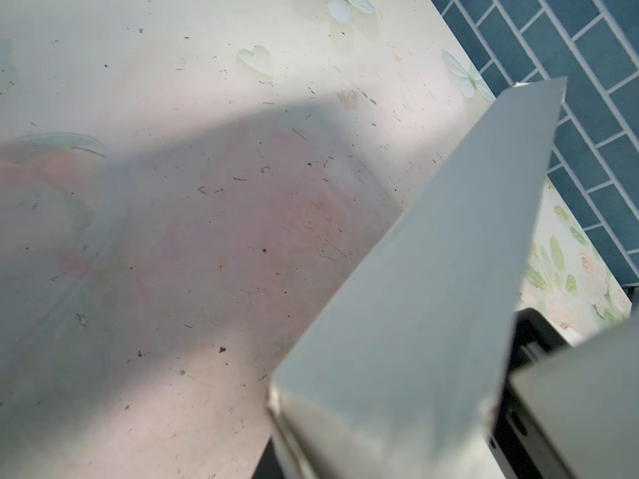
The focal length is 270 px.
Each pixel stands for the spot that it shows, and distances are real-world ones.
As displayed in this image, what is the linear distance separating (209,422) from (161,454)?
0.028 metres

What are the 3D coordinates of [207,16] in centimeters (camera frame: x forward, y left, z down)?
(27.3, 10.7, -19.8)

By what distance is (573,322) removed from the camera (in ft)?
1.219

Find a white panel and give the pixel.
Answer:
(422,290)

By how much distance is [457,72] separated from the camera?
1.497ft

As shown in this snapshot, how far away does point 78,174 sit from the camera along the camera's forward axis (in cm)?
18.2

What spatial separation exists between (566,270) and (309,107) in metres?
0.440

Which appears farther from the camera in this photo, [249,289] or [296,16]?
[296,16]

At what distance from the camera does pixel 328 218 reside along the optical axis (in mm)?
253

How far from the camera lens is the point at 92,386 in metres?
0.146

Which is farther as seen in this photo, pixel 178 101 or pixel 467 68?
pixel 467 68

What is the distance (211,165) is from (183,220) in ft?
0.166

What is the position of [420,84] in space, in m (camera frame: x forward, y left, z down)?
(0.398, -0.142, -0.203)

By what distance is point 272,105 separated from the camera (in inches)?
10.63

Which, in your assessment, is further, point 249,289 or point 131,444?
point 249,289

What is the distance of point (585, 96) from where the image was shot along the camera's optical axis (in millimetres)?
464

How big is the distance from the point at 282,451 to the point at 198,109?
0.246 m

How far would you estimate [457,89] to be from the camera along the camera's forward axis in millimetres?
438
